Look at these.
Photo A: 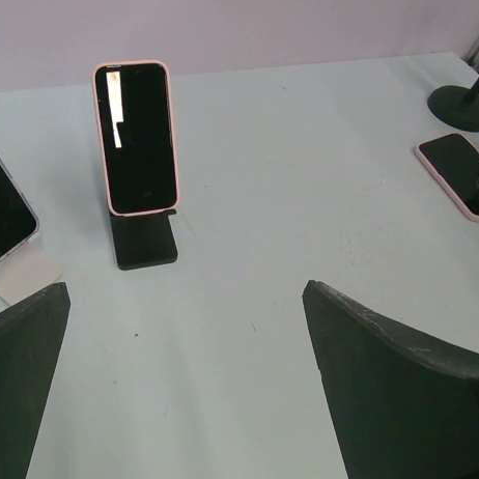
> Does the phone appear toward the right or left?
left
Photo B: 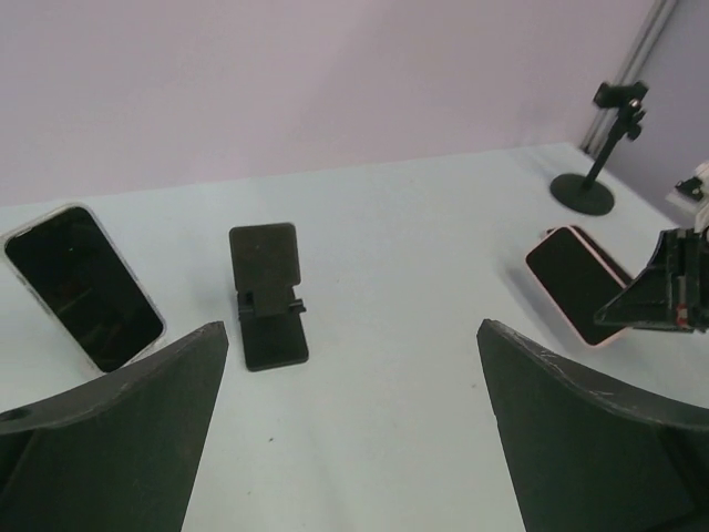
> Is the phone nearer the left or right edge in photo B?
left
